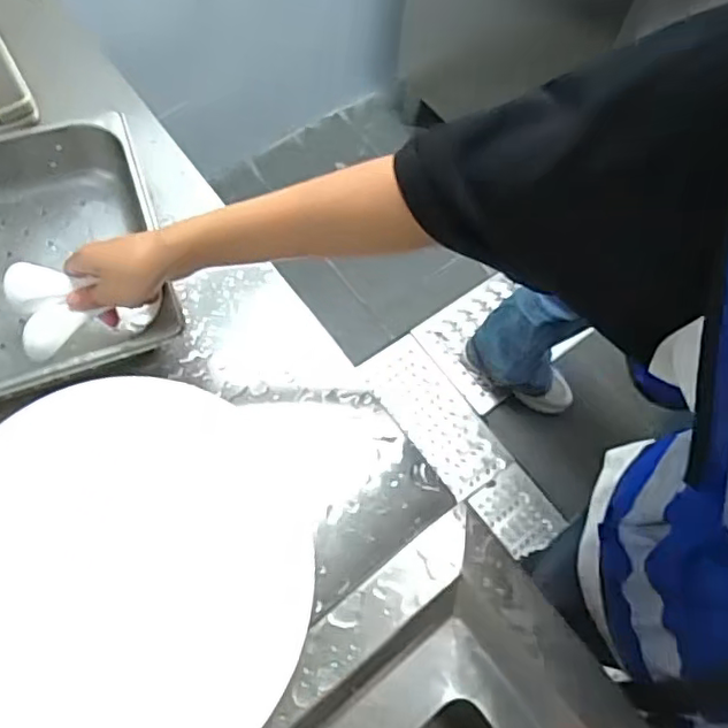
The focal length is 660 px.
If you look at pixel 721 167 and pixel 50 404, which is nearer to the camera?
pixel 721 167

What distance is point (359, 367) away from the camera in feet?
4.71

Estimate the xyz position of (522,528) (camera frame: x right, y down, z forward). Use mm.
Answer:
(312, 315, 1355)

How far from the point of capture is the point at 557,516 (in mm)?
1367

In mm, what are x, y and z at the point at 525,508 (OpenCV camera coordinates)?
(321, 281, 1368)

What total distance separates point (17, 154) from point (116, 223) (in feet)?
0.36

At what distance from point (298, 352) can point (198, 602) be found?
2.965ft

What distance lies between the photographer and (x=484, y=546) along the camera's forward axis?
0.55 m

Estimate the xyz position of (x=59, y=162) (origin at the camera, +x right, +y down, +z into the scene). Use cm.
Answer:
(-30.2, -20.1, 62.4)

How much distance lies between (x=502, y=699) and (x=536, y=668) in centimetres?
3.4

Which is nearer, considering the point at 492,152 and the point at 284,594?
the point at 492,152

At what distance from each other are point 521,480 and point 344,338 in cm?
47.7

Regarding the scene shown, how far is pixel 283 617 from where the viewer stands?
1.697 feet

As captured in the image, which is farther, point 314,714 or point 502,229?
point 314,714

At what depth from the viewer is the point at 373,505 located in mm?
562

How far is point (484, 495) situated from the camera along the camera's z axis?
137.8 cm

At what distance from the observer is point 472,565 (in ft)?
1.78

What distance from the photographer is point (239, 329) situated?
4.340 feet

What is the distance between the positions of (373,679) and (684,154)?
424mm

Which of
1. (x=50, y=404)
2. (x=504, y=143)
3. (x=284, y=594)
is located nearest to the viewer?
(x=504, y=143)

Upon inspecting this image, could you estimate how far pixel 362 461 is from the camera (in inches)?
22.67

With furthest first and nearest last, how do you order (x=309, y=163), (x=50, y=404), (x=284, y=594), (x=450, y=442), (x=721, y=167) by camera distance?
(x=309, y=163), (x=450, y=442), (x=284, y=594), (x=50, y=404), (x=721, y=167)

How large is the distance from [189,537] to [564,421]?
1.09 metres
